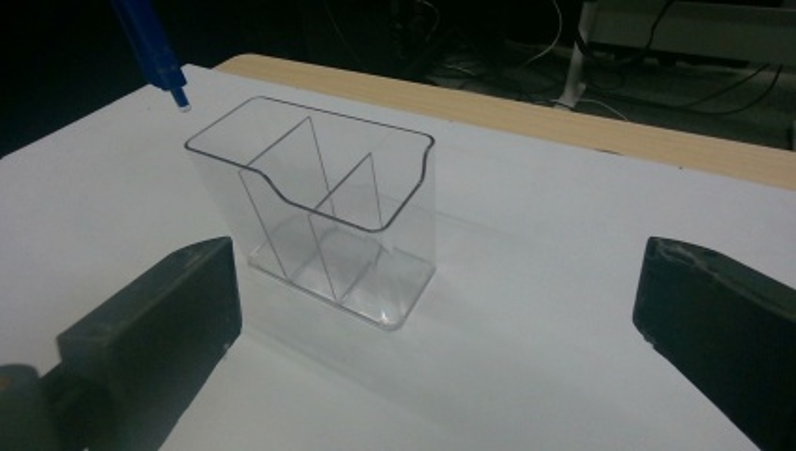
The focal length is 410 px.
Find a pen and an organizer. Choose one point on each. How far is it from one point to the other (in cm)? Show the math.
Pen: pixel (156, 42), depth ≈ 16.8 cm
Organizer: pixel (316, 173), depth ≈ 25.6 cm
Gap across the image ≈ 6.6 cm
Depth gap = 25.6 - 16.8 = 8.8 cm
Total distance = sqrt(gap across the image^2 + depth gap^2) = sqrt(6.6^2 + 8.8^2) = 11.0 cm
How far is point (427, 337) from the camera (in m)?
0.239
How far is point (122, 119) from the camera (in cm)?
46.7
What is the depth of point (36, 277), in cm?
29.9
